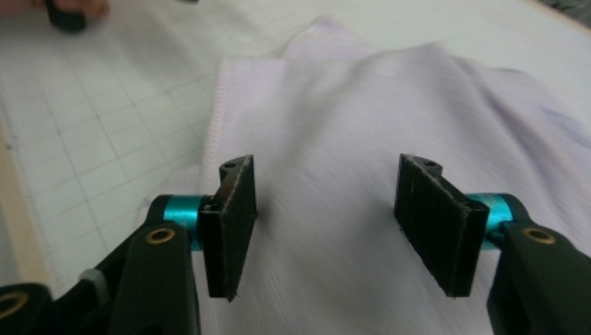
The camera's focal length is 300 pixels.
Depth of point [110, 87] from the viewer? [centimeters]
Roughly 22.2cm.
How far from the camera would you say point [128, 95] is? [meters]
0.219m, roughly.
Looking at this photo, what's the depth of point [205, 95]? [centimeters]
Looks like 22.4cm.
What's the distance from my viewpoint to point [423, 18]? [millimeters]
Roughly 312mm from the viewpoint.
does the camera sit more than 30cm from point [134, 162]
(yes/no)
No
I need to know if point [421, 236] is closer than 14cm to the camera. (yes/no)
Yes
